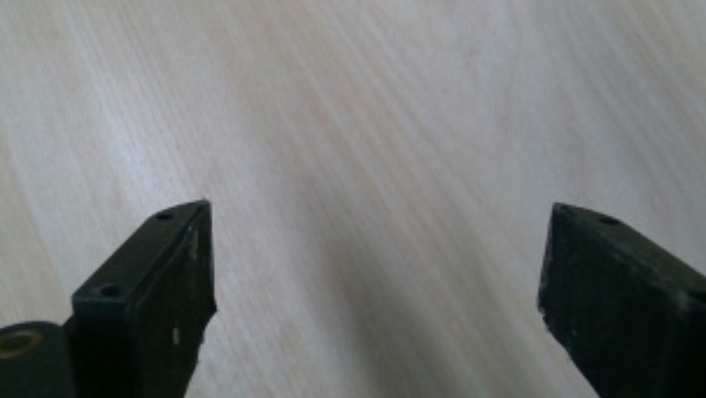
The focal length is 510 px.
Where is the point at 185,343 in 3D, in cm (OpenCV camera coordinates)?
(-2.7, 2.3, 7.9)

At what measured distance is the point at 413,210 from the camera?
0.139 meters

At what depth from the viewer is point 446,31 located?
14.5 centimetres

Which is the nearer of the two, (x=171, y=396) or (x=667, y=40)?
(x=171, y=396)

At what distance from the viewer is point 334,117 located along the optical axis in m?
0.144

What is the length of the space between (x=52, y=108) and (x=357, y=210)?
3.93 inches

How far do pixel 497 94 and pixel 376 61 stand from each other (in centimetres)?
3.5

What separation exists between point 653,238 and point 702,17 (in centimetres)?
6.2

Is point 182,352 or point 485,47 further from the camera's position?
point 485,47

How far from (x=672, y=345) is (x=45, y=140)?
163mm

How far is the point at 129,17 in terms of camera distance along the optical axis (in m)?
0.153

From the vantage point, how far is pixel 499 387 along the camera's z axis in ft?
0.434

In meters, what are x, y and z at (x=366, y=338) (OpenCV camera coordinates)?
(0.004, 0.037, 0.136)

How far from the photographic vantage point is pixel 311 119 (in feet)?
0.475

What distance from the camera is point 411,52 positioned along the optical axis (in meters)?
0.145

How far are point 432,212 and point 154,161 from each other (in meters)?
0.082

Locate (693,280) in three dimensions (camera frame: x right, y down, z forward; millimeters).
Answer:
(45, 11, 68)

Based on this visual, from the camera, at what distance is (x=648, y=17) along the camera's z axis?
14.1 cm

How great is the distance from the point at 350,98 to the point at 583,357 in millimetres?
90

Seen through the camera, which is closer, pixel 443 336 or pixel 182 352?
pixel 182 352

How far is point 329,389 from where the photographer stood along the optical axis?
0.445 feet
